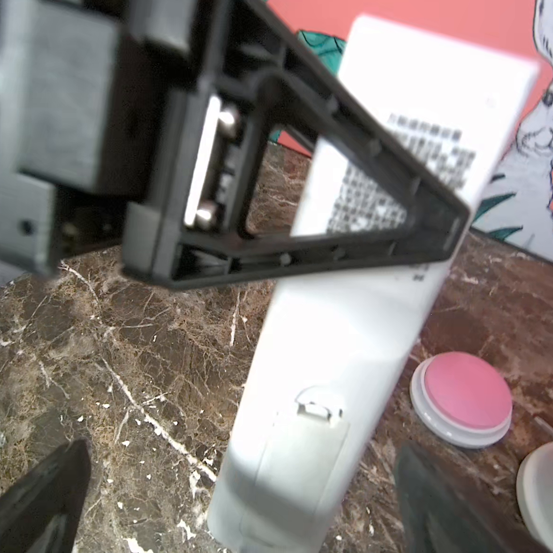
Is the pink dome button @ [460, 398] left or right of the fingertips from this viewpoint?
right

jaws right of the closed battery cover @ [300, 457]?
nope

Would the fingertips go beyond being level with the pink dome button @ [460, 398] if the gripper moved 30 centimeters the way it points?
yep

